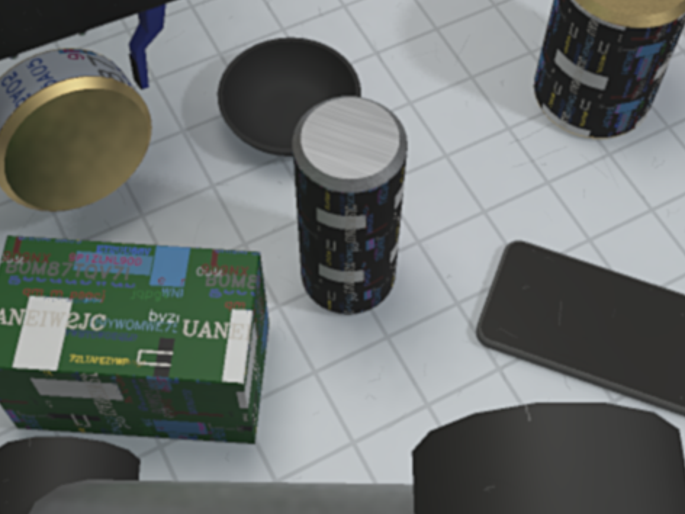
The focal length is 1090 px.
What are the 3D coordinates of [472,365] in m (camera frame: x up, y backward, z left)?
(-0.058, -0.588, -0.070)

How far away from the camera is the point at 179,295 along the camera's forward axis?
516 mm

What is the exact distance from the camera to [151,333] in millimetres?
507

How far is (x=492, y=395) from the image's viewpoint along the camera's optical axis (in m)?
0.579

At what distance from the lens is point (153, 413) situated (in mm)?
535

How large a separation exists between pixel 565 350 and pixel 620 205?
106mm

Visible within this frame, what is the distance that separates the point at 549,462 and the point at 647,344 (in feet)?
1.270

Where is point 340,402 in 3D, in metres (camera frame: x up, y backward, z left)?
(-0.077, -0.577, 0.001)

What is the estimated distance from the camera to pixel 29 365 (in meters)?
0.499

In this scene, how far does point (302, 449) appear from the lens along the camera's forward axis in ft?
1.853

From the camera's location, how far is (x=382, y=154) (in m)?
0.492

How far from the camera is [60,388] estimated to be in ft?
1.689
